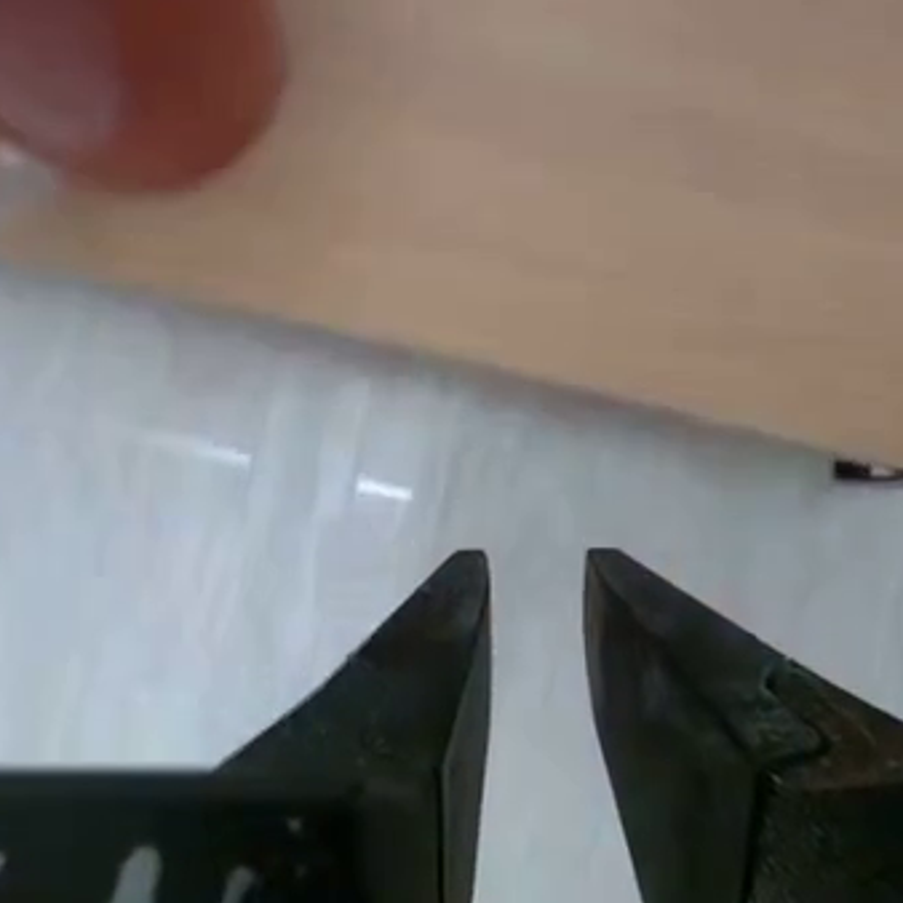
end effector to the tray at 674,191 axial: 0.146 meters
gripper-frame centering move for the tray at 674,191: right 0.046 meters / up 0.039 meters
